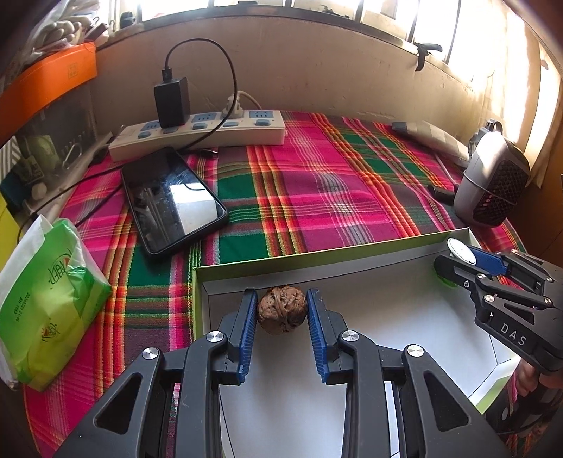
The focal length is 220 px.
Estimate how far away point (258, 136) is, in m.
0.249
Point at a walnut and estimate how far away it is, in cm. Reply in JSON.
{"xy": [282, 309], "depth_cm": 10.0}
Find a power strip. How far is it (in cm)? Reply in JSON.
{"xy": [259, 126], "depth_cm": 24.5}
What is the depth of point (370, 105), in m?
0.385
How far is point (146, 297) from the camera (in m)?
0.127
